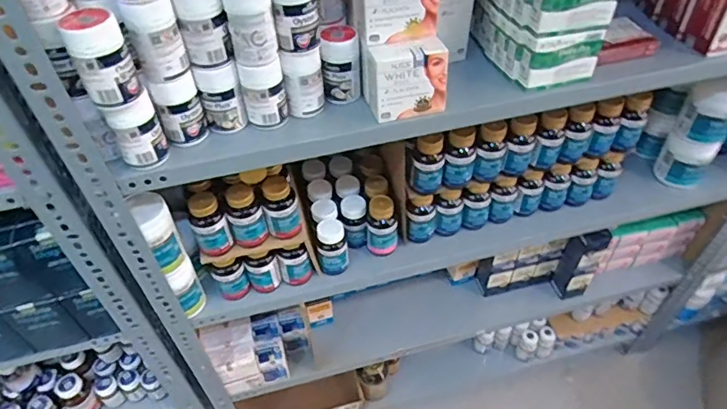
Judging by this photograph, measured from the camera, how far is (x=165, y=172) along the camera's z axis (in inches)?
23.92

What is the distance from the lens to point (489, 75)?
729 millimetres

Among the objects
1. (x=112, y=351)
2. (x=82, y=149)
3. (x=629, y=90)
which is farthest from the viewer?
(x=112, y=351)

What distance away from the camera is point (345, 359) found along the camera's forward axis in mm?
1161

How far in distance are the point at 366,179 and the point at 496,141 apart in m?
0.236

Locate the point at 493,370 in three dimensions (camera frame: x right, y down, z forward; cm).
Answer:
(37.1, 47.4, 141.8)

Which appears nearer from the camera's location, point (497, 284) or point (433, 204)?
point (433, 204)

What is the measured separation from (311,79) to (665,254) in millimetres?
1063

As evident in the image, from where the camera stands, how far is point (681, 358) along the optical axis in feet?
4.903

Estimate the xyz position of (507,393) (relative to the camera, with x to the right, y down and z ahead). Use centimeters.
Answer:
(40.9, 53.4, 140.7)

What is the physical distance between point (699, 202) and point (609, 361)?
0.623m

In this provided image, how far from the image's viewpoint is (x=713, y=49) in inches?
28.90

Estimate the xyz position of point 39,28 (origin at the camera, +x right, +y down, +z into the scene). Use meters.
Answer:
(-0.309, -0.168, 0.472)

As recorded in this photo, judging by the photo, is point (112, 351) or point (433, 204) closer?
point (433, 204)

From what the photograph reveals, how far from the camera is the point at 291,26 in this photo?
1.865 ft

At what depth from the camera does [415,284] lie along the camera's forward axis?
1.204 m

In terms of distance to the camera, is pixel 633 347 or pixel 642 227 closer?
pixel 642 227

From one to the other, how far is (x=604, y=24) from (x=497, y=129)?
8.17 inches

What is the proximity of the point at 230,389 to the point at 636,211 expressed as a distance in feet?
3.082

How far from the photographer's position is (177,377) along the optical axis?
37.94 inches

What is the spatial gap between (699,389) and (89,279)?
1.650 meters

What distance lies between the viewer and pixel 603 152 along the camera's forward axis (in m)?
0.896

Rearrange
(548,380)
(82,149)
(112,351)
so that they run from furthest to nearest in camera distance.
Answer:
(548,380)
(112,351)
(82,149)
